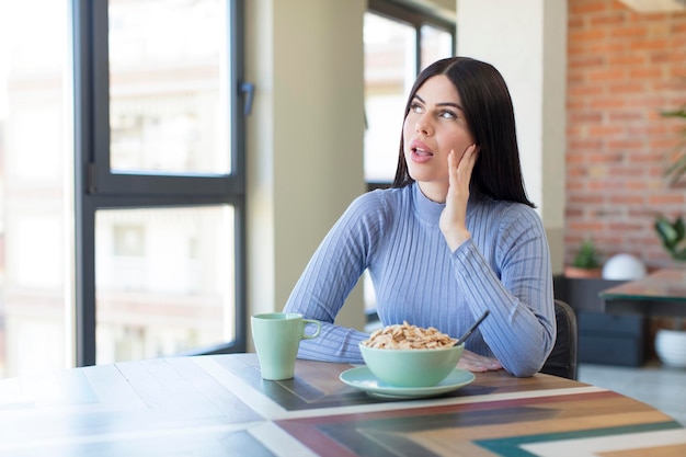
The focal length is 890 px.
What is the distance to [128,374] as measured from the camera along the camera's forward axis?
1417 mm

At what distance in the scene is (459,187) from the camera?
62.9 inches

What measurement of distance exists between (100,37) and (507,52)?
1668 millimetres

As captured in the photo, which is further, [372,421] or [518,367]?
[518,367]

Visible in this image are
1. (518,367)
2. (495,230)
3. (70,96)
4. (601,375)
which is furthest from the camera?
(601,375)

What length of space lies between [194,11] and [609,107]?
2.88 m

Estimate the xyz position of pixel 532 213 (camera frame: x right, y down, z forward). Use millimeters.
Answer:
(361, -29, 1698)

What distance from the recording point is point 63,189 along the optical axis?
273 centimetres

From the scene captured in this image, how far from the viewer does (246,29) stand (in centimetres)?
338

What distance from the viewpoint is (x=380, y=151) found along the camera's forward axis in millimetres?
4527

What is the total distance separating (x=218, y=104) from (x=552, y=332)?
210 cm

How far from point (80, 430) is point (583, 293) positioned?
3.73 metres

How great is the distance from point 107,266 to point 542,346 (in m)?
1.79

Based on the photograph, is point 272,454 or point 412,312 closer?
point 272,454

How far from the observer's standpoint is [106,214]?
284 cm

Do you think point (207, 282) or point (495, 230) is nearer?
point (495, 230)

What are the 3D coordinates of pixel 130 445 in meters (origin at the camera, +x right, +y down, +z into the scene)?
(-0.25, 0.25, 1.04)

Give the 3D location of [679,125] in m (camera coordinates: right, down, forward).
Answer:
(1.90, -0.58, 5.00)

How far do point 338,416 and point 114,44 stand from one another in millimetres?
2003

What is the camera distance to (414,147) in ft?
5.52

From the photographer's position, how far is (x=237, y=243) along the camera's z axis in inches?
133

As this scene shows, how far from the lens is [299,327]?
139cm

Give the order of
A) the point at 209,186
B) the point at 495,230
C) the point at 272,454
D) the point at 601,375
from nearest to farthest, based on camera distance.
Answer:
the point at 272,454
the point at 495,230
the point at 209,186
the point at 601,375
